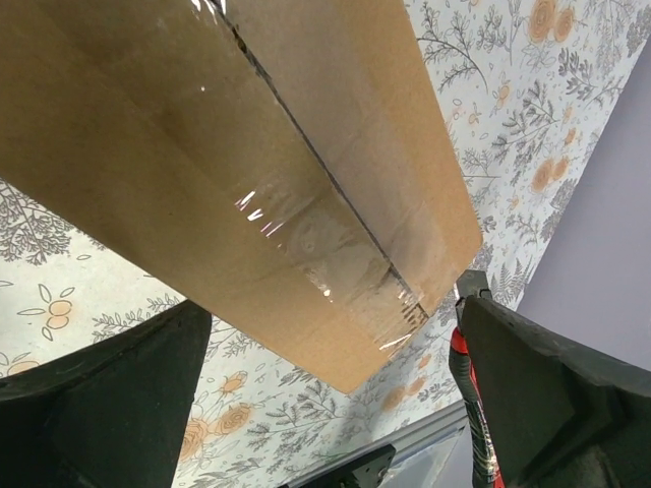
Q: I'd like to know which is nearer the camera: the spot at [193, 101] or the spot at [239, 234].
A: The spot at [193, 101]
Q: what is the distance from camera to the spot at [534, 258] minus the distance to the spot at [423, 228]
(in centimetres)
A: 41.6 cm
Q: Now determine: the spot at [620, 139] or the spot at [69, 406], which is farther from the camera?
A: The spot at [620, 139]
